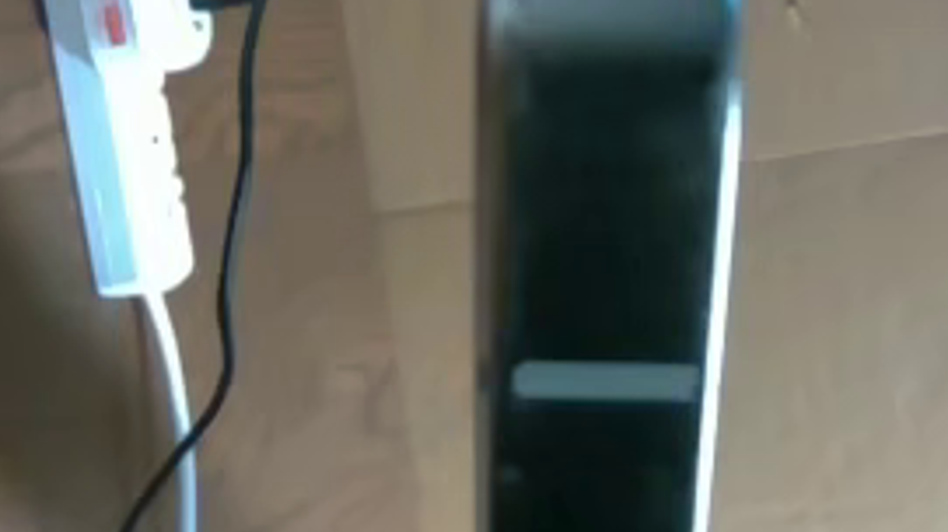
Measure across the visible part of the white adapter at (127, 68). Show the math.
True size: about 6.6 cm
Edges: (57, 81), (205, 54)
Size in the image = sqrt((205 - 57)^2 + (81 - 54)^2) = 150 px
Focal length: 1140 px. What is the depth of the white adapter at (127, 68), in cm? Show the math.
Distance = focal length * true size / size in the image = 1140 * 6.6 / 150 = 50.2 cm
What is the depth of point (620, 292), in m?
0.055
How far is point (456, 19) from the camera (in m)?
0.947
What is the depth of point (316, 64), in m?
0.871
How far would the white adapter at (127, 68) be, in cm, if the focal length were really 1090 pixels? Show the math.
Distance = focal length * true size / size in the image = 1090 * 6.6 / 150 = 48.0 cm
